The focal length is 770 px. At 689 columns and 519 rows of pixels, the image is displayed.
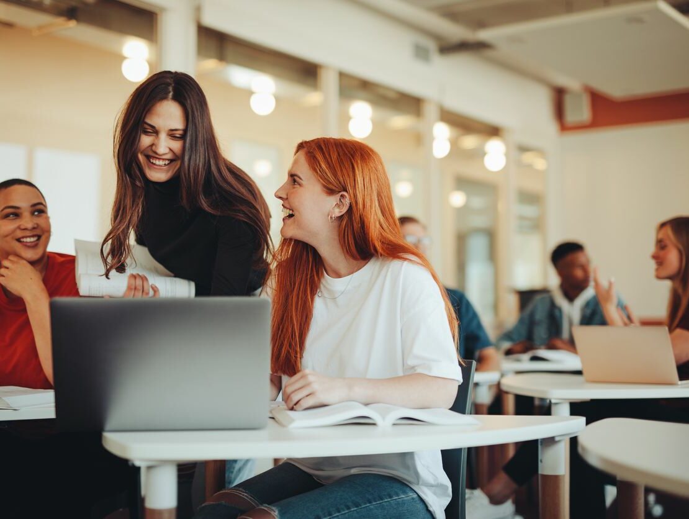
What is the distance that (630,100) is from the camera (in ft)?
26.7

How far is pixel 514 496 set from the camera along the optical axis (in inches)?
152

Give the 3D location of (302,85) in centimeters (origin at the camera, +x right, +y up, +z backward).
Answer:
(-30, 123, -545)

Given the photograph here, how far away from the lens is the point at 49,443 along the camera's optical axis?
203cm

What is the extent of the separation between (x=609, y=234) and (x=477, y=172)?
1756 millimetres

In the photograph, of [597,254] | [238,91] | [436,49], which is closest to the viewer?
[238,91]

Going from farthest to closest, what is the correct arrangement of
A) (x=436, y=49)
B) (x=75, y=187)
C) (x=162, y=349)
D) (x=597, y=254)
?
(x=597, y=254) > (x=436, y=49) > (x=75, y=187) > (x=162, y=349)

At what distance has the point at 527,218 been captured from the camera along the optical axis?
823 cm

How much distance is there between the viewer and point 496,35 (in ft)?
18.2

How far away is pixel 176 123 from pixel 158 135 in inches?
2.4

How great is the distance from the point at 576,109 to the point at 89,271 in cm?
732

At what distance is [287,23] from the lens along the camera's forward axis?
16.9 ft

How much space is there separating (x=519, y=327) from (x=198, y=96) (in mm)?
2834

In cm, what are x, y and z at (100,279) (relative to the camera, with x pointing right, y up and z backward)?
(-65, -5, -204)

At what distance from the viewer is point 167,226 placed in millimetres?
2287

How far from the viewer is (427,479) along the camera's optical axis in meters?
1.58

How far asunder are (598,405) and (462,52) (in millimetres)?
4454

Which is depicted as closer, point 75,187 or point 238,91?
point 75,187

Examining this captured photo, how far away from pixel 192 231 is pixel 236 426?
3.29ft

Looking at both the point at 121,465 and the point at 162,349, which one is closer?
the point at 162,349

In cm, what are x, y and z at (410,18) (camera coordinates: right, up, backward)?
(53, 193, -618)

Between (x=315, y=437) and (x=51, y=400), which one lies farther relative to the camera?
(x=51, y=400)

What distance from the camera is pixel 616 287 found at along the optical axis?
812 centimetres
